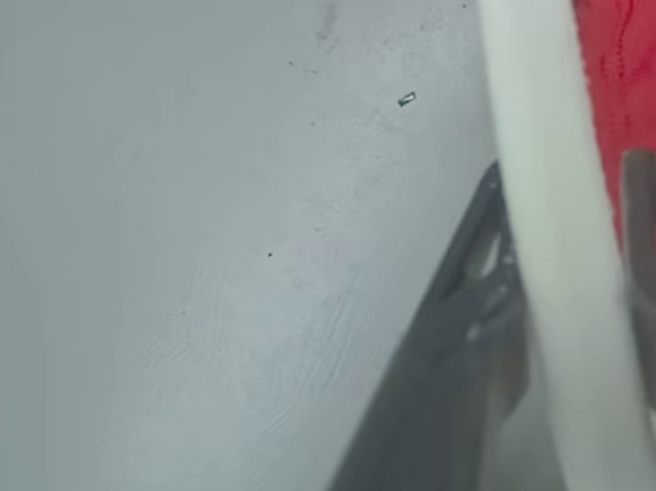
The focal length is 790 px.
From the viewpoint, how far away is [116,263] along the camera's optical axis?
0.443m

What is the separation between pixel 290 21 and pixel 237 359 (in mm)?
165

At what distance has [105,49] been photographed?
0.440 meters

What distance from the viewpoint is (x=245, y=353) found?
0.420 m

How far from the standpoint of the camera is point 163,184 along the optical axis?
0.440m

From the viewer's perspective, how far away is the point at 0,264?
450mm

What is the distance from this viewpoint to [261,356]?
41.6 cm

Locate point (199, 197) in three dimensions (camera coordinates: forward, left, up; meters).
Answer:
(0.432, 0.060, 0.025)

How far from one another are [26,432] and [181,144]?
15.3cm

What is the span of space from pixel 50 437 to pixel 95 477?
0.029m

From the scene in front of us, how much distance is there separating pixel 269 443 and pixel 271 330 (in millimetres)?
52

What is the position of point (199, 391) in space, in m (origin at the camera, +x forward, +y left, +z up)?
(0.429, 0.057, -0.068)

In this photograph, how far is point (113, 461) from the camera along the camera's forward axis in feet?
1.453

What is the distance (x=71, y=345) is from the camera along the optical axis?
0.446 m

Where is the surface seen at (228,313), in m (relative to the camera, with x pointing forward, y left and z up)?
(0.423, 0.044, -0.031)

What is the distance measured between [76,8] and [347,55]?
139 millimetres

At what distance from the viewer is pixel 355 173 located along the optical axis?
0.392m

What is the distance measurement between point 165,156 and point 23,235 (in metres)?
0.074
